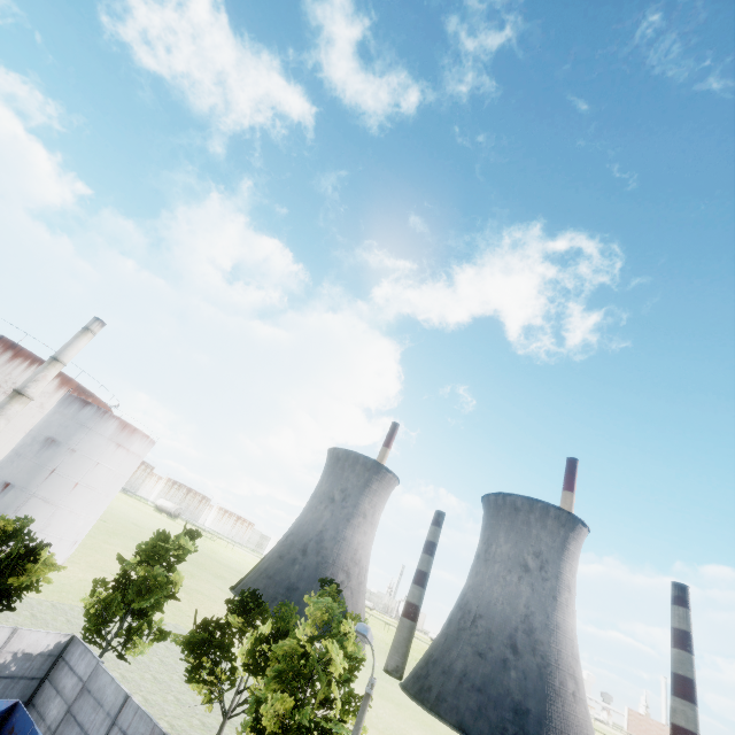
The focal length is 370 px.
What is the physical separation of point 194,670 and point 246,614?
332cm

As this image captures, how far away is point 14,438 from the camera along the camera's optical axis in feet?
219

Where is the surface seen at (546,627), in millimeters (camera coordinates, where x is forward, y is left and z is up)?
(70500, -34259, -49901)

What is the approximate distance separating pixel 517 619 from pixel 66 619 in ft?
240

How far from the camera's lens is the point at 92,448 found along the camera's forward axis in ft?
150

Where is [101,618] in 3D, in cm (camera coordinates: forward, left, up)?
(2014, 1457, -1375)

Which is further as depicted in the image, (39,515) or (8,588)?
(39,515)

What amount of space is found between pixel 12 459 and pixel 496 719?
263 feet

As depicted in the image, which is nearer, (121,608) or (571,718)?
(121,608)

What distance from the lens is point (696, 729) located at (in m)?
62.9

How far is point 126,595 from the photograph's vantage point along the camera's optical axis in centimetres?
2102

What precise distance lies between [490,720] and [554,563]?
3089 cm

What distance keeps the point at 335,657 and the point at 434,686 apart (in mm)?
71205

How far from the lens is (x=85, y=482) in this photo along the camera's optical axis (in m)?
44.9

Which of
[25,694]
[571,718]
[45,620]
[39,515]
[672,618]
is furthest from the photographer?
[672,618]

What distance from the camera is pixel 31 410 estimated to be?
68.5 metres

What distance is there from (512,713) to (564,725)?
8.93 metres

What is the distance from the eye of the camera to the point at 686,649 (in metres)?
69.0

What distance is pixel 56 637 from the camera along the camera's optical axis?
18.4 metres

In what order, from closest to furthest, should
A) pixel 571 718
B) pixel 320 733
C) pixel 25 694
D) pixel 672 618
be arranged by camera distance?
pixel 320 733 < pixel 25 694 < pixel 571 718 < pixel 672 618

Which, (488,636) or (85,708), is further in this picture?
(488,636)

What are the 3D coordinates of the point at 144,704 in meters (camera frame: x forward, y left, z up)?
(24.30, 14.77, -22.28)

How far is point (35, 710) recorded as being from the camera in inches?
685
